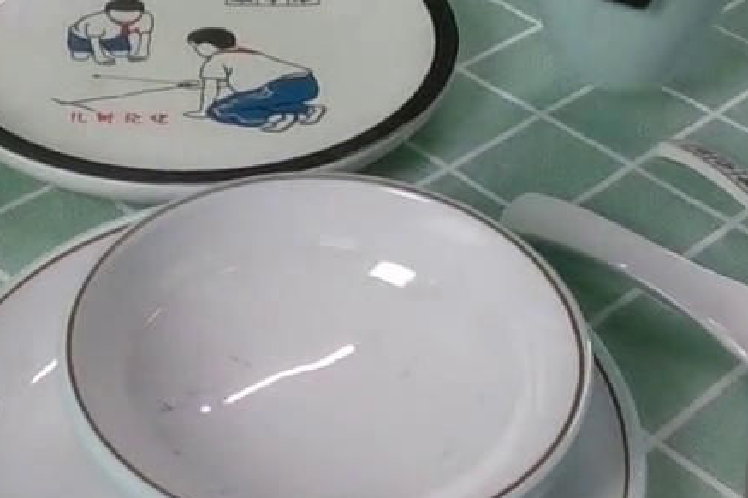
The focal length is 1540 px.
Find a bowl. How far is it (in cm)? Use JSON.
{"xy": [327, 361], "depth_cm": 42.9}
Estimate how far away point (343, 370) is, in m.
0.425
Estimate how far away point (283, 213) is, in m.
0.432
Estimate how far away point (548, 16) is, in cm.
53.4
